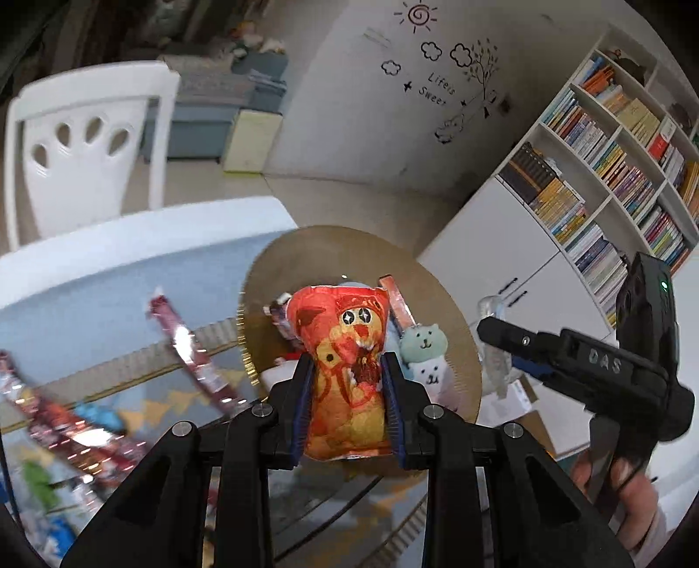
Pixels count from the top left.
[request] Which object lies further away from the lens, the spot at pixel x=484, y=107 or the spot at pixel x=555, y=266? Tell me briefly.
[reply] Probably the spot at pixel x=484, y=107.
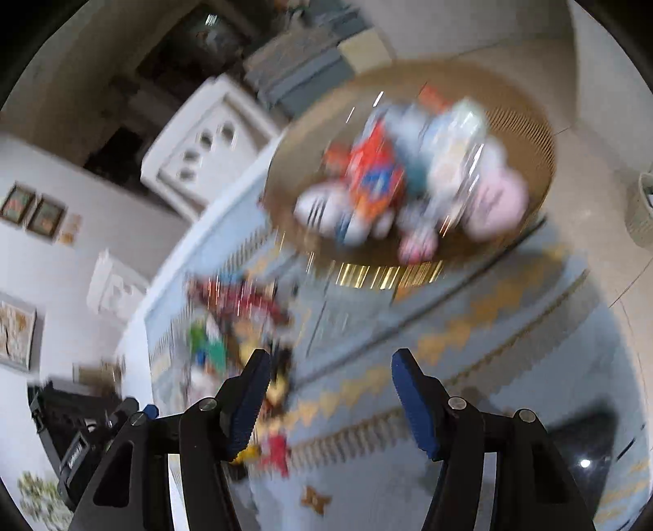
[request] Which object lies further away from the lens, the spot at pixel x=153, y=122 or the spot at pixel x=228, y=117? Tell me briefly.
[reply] Probably the spot at pixel x=153, y=122.
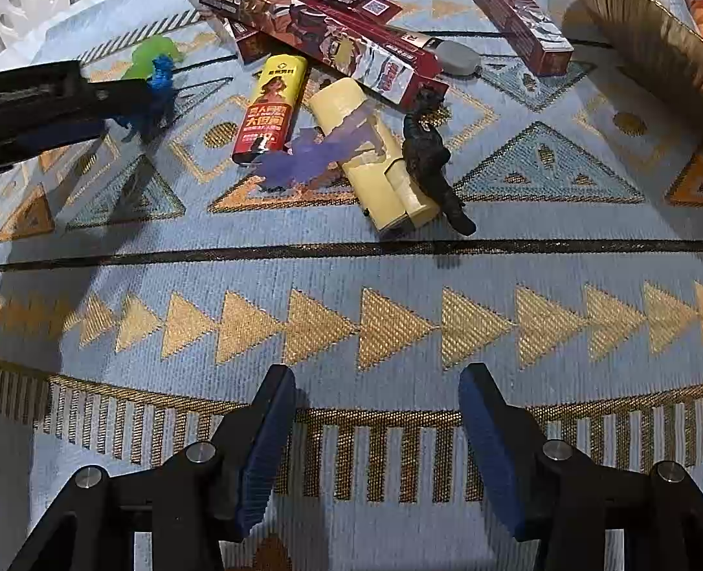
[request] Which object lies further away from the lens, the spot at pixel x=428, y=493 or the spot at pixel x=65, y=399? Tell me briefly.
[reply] Probably the spot at pixel x=65, y=399.
